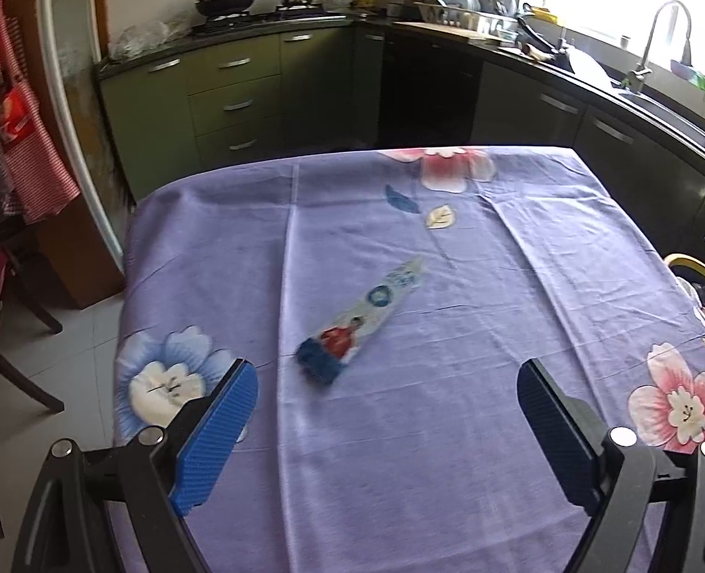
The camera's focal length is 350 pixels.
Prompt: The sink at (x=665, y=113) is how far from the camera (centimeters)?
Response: 71.8

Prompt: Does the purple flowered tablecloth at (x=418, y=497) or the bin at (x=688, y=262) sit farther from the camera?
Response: bin

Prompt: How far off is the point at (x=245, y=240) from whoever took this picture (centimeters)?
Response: 35.4

